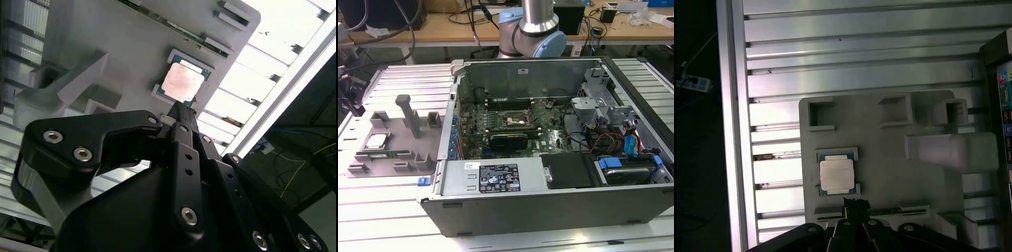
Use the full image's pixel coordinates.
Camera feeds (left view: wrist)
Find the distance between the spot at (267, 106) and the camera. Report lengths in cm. I'd say 28.8 cm.
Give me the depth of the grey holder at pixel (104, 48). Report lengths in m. I'd say 0.250 m.
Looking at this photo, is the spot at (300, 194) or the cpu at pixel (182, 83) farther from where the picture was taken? That's the spot at (300, 194).
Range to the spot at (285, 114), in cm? It's about 115.9 cm away.
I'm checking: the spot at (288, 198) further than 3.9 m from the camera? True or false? False.
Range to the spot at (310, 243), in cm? Roughly 8.0 cm.
